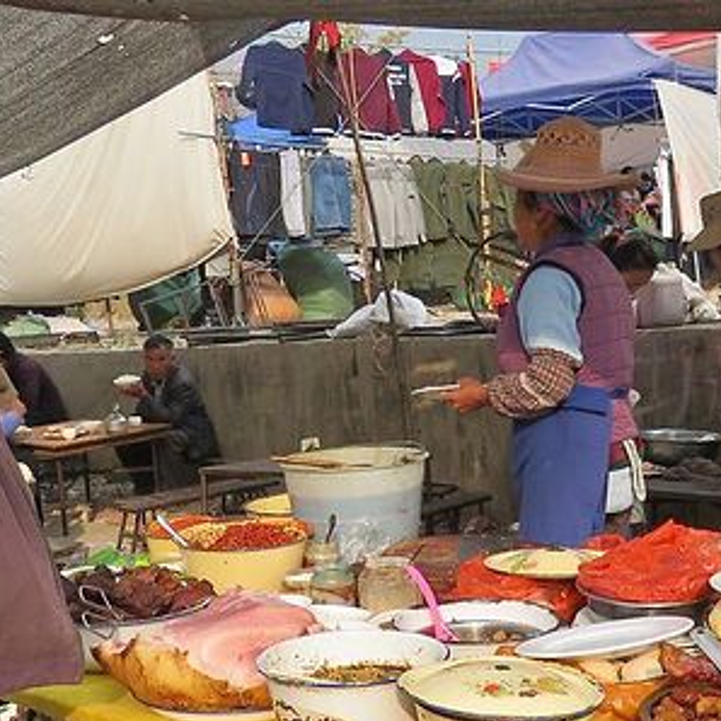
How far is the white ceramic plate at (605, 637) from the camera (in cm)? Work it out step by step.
Edges: (515, 653), (695, 626)
Actual span across the line of sight ≈ 34.8 cm
Span in pixels = √((695 - 515)² + (653 - 626)²) = 182 px
Focal length ≈ 1100 px
Distance from the camera = focal length × actual span / span in pixels = 1100 × 34.8 / 182 = 210.3 cm
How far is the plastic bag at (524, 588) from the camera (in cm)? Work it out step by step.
Edges: (455, 576), (583, 603)
Actual span across the line of sight ≈ 30.1 cm
Span in pixels = √((583 - 455)² + (603 - 576)²) = 131 px
Distance from the camera = focal length × actual span / span in pixels = 1100 × 30.1 / 131 = 252.7 cm
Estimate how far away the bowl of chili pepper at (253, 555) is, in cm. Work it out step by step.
Edges: (181, 554), (305, 554)
Actual span across the line of sight ≈ 32.9 cm
Span in pixels = 305 - 181 = 124 px
Distance from the camera = focal length × actual span / span in pixels = 1100 × 32.9 / 124 = 291.9 cm
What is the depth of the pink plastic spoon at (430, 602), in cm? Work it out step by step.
Edges: (413, 564), (447, 642)
Actual span across the line of sight ≈ 18.1 cm
Span in pixels = √((447 - 413)² + (642 - 564)²) = 85 px
Distance from the camera = focal length × actual span / span in pixels = 1100 × 18.1 / 85 = 234.2 cm
